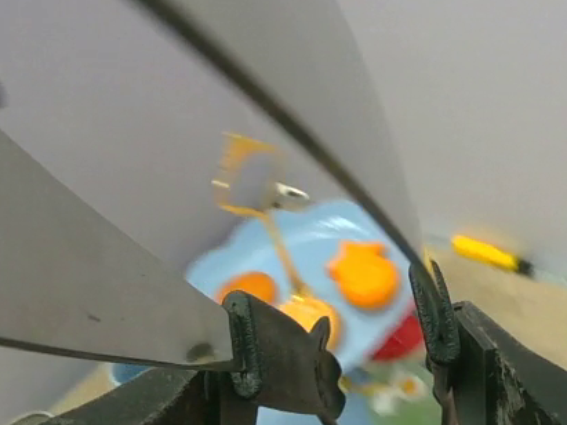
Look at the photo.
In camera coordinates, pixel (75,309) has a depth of 8.7 cm.
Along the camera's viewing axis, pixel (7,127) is 63.8 cm out.
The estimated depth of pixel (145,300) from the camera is 10.0 cm.
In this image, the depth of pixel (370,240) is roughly 38.2 cm.
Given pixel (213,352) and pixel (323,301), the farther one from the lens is pixel (323,301).
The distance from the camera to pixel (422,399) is 35.0 cm.
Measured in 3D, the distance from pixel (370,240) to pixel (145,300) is 29.3 cm.
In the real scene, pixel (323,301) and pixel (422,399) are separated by 8.5 cm, point to point.
